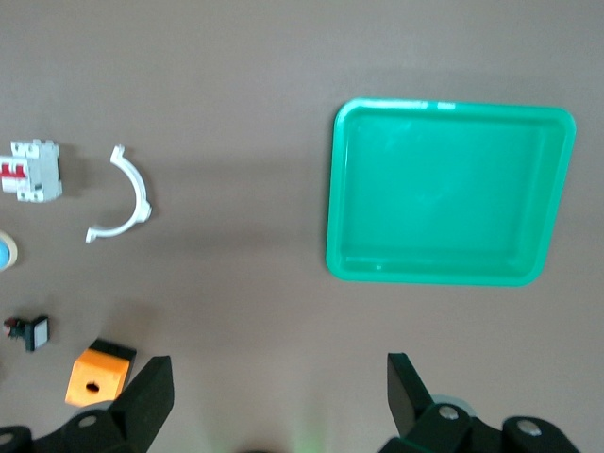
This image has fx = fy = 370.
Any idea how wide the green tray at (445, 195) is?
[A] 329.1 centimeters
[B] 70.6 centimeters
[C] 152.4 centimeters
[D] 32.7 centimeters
D
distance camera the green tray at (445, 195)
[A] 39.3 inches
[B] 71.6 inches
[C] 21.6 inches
C
